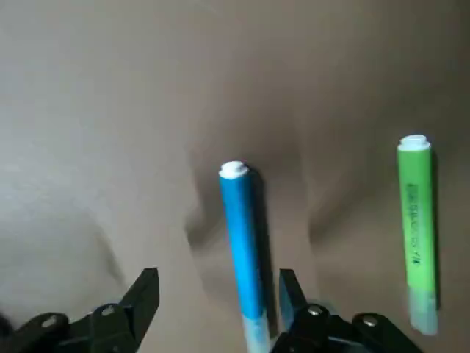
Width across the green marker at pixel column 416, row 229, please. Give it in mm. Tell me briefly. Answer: About 19 millimetres across.
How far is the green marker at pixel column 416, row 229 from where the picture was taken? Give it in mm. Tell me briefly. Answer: About 164 millimetres.
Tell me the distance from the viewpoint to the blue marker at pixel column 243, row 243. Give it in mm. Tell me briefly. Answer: Looks like 160 millimetres.
